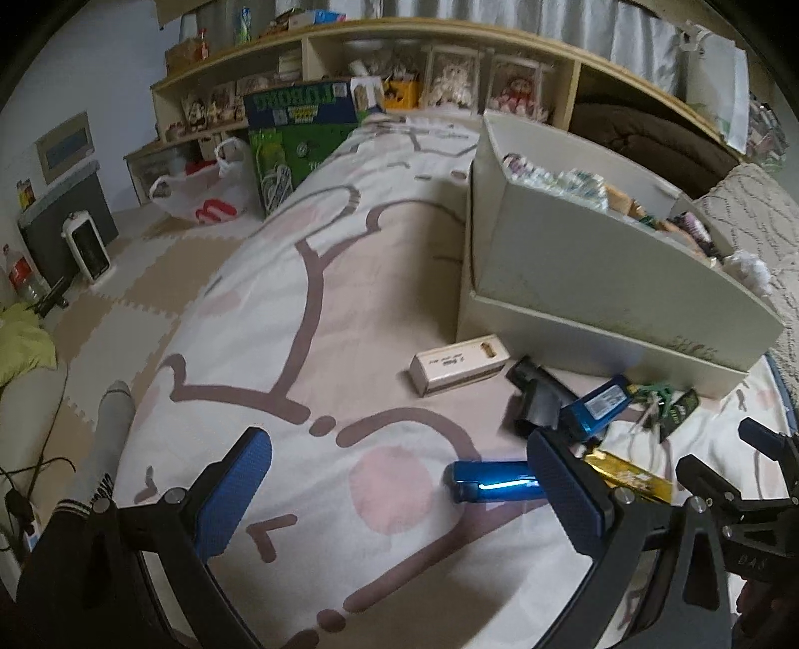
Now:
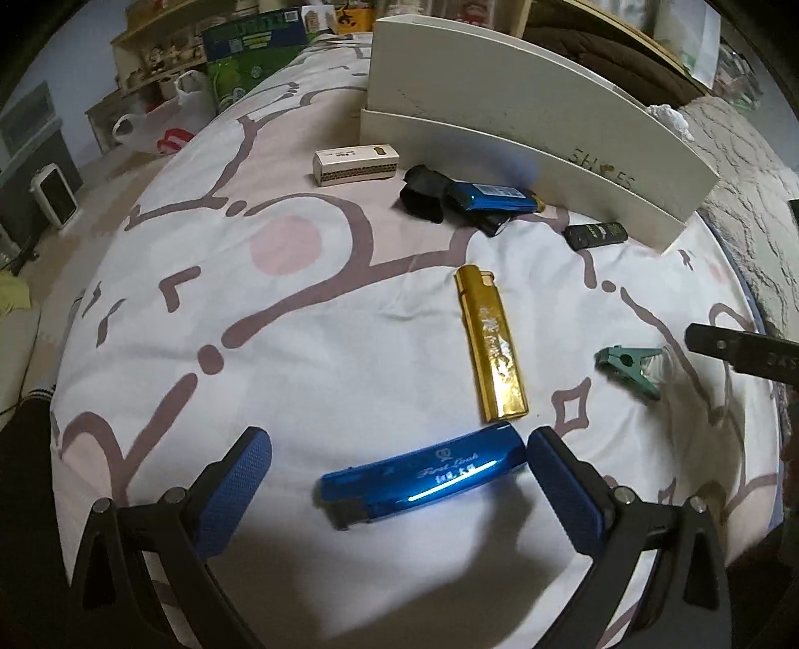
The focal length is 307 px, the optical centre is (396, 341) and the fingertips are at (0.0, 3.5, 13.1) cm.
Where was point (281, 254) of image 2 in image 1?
[389, 503]
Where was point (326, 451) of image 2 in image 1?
out of view
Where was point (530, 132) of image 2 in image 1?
[640, 326]
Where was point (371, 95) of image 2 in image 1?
[486, 279]
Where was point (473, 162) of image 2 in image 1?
[577, 352]
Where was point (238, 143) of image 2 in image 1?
[302, 292]
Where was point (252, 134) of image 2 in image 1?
[317, 278]
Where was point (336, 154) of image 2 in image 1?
[442, 360]
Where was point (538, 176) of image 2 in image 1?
[635, 363]
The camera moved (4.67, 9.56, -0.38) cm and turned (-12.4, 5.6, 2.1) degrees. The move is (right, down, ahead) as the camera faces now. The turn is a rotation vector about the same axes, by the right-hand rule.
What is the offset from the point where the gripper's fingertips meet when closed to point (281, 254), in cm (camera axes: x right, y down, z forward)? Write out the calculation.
In image 1: (389, 503)
Lens distortion: too large to triangulate
Depth: about 15.0 cm
Right of the camera: about -6.1 cm
Down from the camera: about -4.6 cm
Offset = (right, down, depth) - fingertips = (-6.1, -4.6, 15.0) - (0.0, 3.5, 13.1) = (-6.1, -8.1, 1.9) cm
Is that point where the fingertips would close? no
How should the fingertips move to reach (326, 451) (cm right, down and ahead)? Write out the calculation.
In image 1: out of view, so can't triangulate
Depth: about 11.0 cm
Right of the camera: about -2.7 cm
Down from the camera: about 4.2 cm
Offset = (right, down, depth) - fingertips = (-2.7, 4.2, 11.0) - (0.0, 3.5, 13.1) = (-2.7, 0.7, -2.1) cm
Is that point where the fingertips would close? maybe
